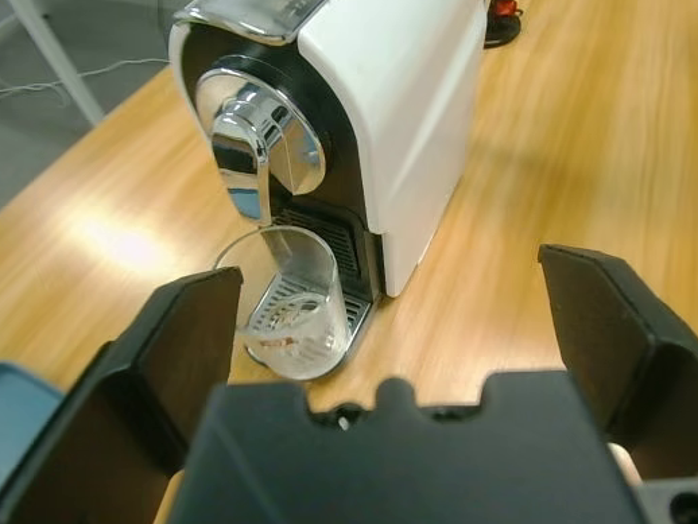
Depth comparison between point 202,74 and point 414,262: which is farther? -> point 414,262
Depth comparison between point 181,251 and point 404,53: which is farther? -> point 181,251
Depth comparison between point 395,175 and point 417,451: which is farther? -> point 395,175
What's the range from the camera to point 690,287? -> about 30.8 cm
